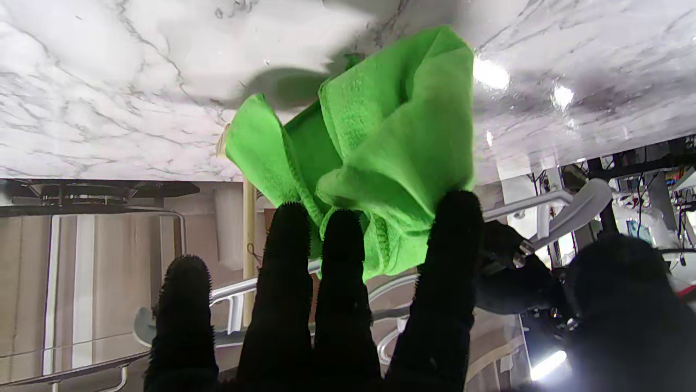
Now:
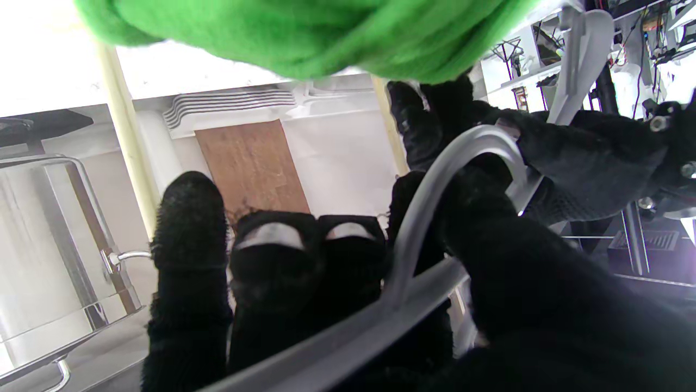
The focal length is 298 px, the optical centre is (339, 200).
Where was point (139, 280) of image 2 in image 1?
hidden
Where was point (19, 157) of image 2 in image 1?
[146, 206]
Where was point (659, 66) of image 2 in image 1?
[686, 213]
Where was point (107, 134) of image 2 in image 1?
[206, 201]
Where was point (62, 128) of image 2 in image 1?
[179, 191]
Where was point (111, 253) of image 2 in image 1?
hidden
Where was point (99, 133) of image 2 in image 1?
[200, 200]
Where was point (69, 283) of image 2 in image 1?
[148, 307]
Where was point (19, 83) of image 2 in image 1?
[178, 167]
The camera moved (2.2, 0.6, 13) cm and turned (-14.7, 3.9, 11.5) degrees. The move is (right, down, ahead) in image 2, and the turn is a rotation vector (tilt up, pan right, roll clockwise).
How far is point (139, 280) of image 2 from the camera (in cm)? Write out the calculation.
Match in image 1: hidden, so can't triangulate
Depth by eye ~ 40.1 cm
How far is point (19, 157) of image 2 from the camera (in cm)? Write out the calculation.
Match in image 1: (146, 206)
Lens distortion: too large to triangulate
Depth by eye ~ 36.3 cm
